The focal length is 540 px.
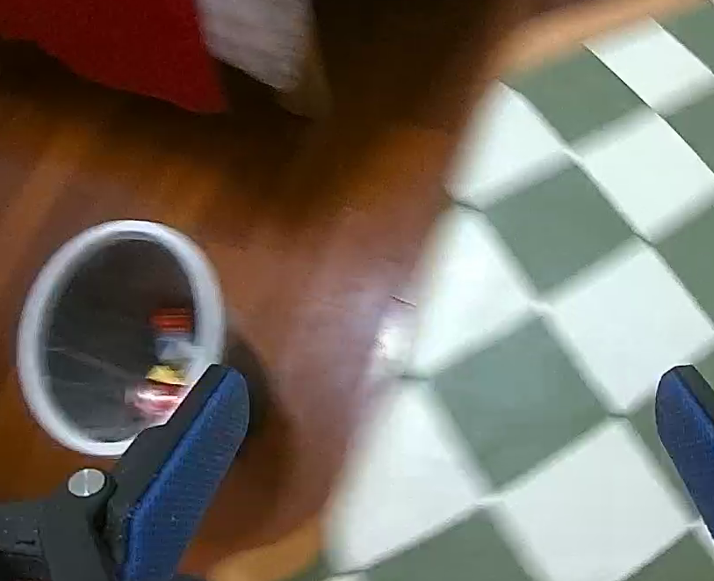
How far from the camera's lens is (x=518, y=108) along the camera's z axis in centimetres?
34.2

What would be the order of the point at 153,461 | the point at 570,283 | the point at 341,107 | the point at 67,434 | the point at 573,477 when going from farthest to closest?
the point at 341,107, the point at 67,434, the point at 570,283, the point at 573,477, the point at 153,461

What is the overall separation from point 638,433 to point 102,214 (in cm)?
94.4

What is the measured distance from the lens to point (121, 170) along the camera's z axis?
0.961 metres

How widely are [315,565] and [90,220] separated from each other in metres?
0.862

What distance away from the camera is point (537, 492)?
0.808 ft

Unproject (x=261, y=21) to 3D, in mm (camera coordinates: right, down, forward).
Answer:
(-136, -343, 636)

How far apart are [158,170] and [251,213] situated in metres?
0.232

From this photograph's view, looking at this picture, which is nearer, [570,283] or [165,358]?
[570,283]

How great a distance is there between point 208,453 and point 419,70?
0.957 meters

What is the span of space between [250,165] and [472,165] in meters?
0.649

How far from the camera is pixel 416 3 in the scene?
102.4 cm

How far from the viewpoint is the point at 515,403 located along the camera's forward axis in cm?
26.6

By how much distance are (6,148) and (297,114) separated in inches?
29.82

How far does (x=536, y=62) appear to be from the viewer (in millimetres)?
356

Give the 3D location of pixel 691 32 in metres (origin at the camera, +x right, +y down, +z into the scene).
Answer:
(0.277, -0.212, 0.350)

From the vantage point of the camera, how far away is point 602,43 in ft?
1.167

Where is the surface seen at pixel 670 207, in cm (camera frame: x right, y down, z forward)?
(19.5, -4.8, 29.3)

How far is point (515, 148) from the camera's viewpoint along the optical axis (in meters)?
0.328

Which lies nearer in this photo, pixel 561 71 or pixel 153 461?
pixel 153 461

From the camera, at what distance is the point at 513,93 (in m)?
0.347

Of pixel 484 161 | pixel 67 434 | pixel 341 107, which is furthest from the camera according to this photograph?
pixel 341 107

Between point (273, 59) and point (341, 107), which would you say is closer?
point (273, 59)
